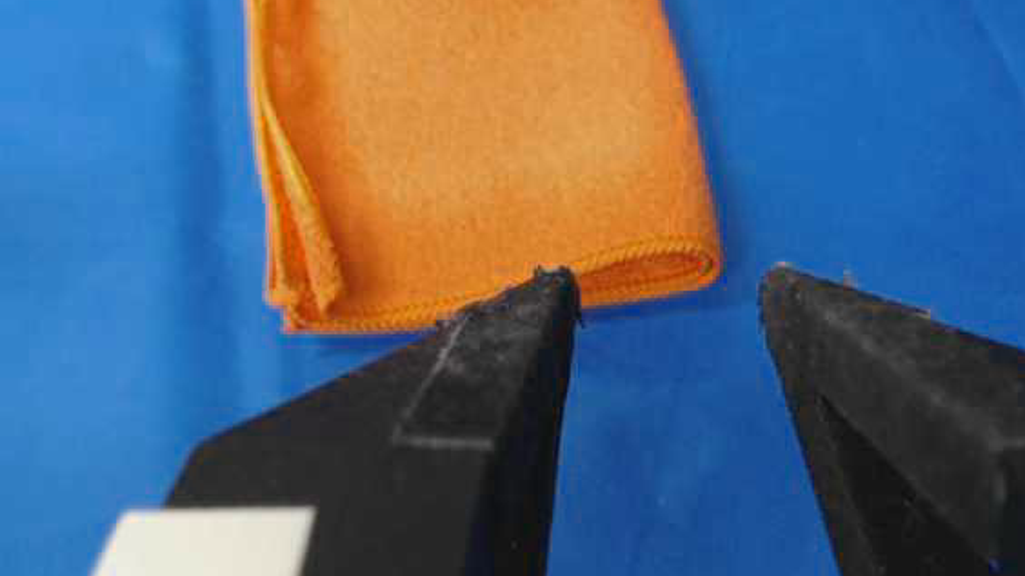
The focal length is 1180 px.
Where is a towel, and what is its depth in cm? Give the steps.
Location: (469, 106)
Edge pixels: (255, 145), (690, 110)
Size in the image = sqrt((690 - 255)**2 + (145 - 110)**2) = 436 px
Actual size ~ 14.1 cm
Distance from the camera = focal length * actual size / size in the image = 1180 * 14.1 / 436 = 38.2 cm
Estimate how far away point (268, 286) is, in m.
0.355
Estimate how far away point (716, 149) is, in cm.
39.6
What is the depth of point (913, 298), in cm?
36.0
